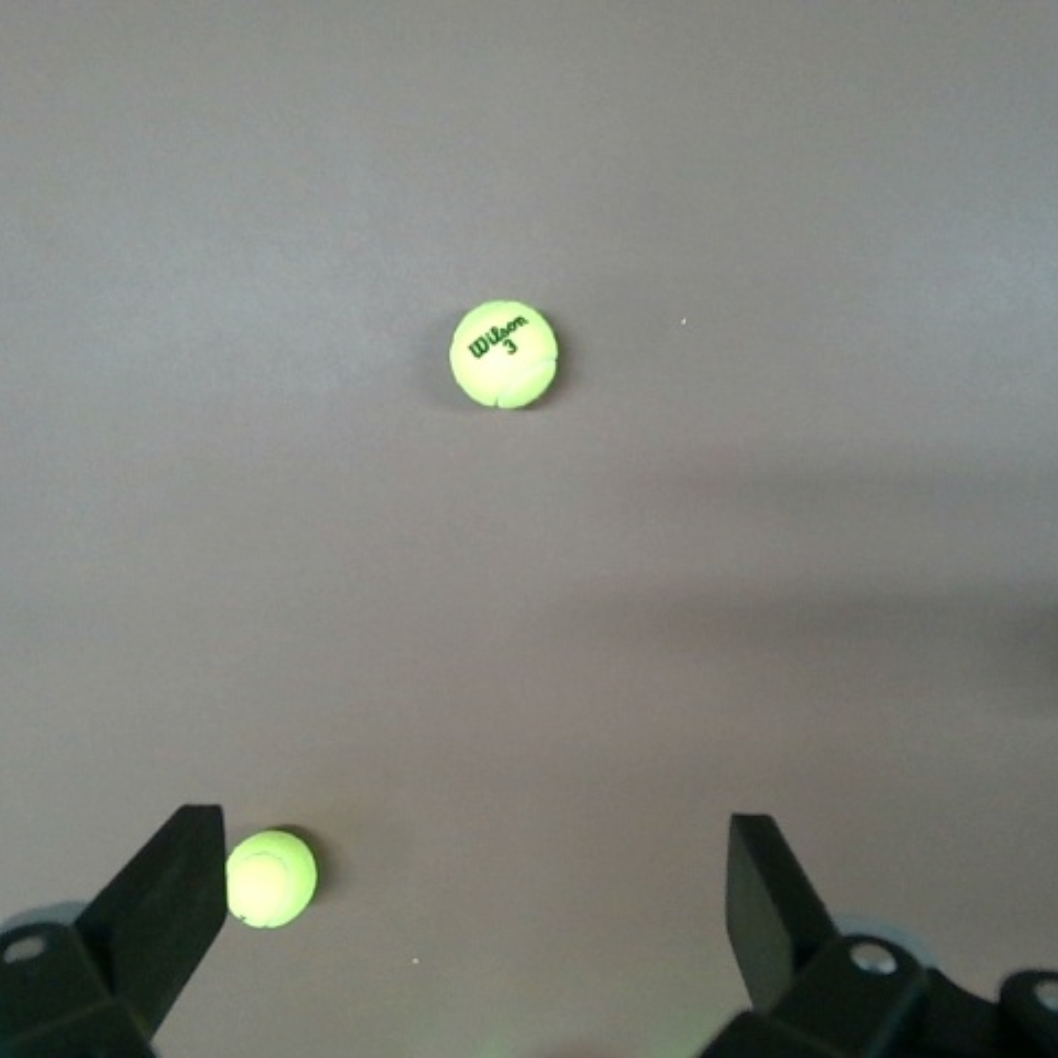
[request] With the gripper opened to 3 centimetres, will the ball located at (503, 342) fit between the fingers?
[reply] no
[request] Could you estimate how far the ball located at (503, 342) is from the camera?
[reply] about 52.5 centimetres
